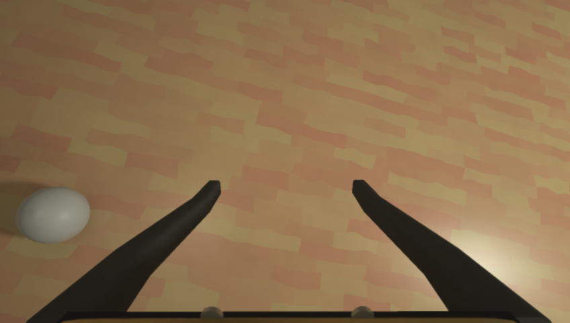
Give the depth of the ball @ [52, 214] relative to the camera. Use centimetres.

25

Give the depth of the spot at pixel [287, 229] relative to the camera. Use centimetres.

34

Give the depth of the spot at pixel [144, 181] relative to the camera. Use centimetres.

32

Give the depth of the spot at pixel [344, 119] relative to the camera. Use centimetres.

39

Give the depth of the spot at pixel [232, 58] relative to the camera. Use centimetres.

38

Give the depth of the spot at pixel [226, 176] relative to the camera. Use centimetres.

34

